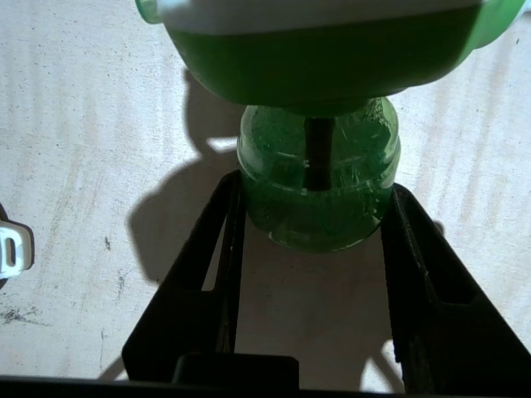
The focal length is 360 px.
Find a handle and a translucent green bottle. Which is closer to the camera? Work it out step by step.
Handle: at (10, 231), depth ≈ 13.1 cm
Translucent green bottle: at (317, 161), depth ≈ 9.8 cm
Depths: 9.8 < 13.1
Closer: translucent green bottle
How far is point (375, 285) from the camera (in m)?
0.149
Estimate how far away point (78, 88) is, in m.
0.128
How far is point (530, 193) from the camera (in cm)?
14.2
